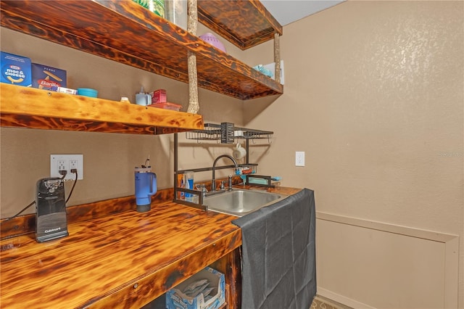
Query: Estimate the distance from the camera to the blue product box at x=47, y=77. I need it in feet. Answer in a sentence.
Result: Looking through the camera, the blue product box at x=47, y=77 is about 2.7 feet away.
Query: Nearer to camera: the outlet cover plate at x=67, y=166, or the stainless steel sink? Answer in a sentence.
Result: Comparing how far the outlet cover plate at x=67, y=166 and the stainless steel sink are from the camera, the nearer is the outlet cover plate.
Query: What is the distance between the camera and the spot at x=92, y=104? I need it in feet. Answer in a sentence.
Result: The camera sees the spot at x=92, y=104 at a depth of 2.3 feet.
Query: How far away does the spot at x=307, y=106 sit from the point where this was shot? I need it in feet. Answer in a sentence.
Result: The distance between the camera and the spot at x=307, y=106 comes out to 5.1 feet.
